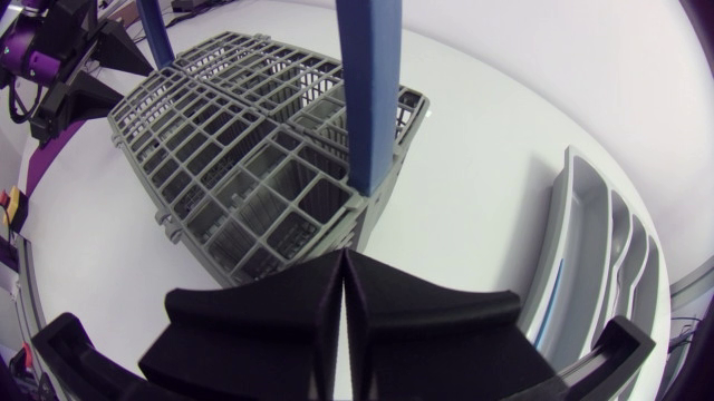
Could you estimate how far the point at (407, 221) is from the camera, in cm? 23.2 centimeters
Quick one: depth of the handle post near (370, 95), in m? 0.069 meters
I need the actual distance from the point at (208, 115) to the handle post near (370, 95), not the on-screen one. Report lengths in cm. 12.0 centimeters
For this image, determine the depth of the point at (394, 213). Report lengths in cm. 23.6 centimeters
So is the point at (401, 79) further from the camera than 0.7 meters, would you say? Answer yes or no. no
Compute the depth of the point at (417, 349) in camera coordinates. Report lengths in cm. 3.5 centimeters
